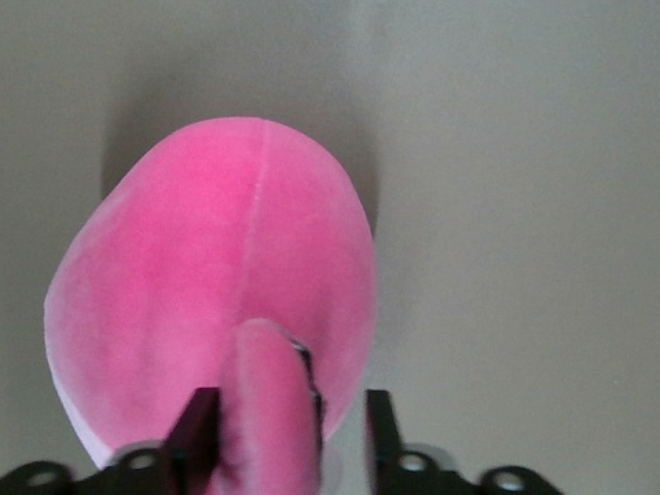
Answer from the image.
Along the viewing direction, how far away is point (294, 432)? The depth of point (294, 432) is 14.1 centimetres.
Quick one: depth of point (164, 299)? Point (164, 299) is at a depth of 16.9 centimetres.
From the camera, how far is point (13, 171)? The distance between the camera and point (13, 171) comes out to 28.4 centimetres.
Give me the direct distance from point (164, 299) to point (294, 432). As the crow flies, point (164, 299) to point (294, 432) is 6.1 centimetres.
Distance between point (101, 381) and point (13, 171) please The distance of point (101, 381) from point (13, 171) is about 16.8 centimetres.
Tell me how far into the scene point (228, 382) sits, measured from the camera. Point (228, 382) has a depth from the camera of 14.2 centimetres.
Could you estimate how far point (101, 381) is from the camera? The estimated depth of point (101, 381) from the camera is 17.6 centimetres.
Along the viewing direction, how far away is point (561, 41)? Point (561, 41) has a depth from the camera of 25.0 centimetres.
